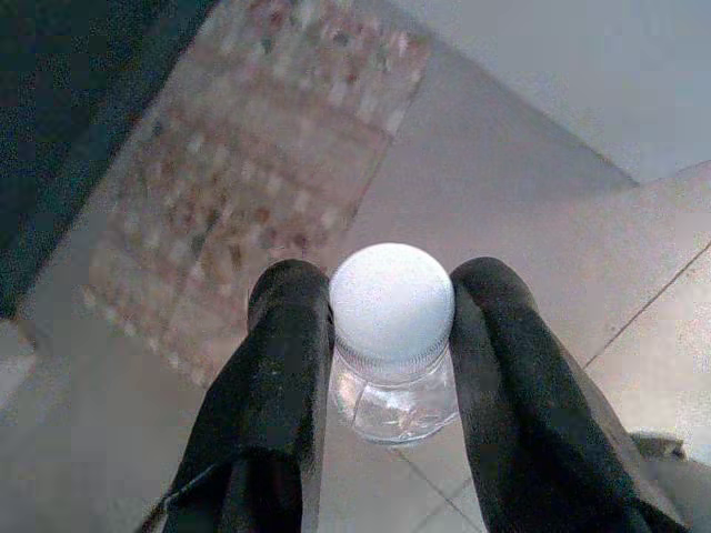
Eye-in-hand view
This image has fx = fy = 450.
How wide is the small bottle, for grasping purposes? Measure in m. -> Edge to edge, the small bottle spans 0.023 m.
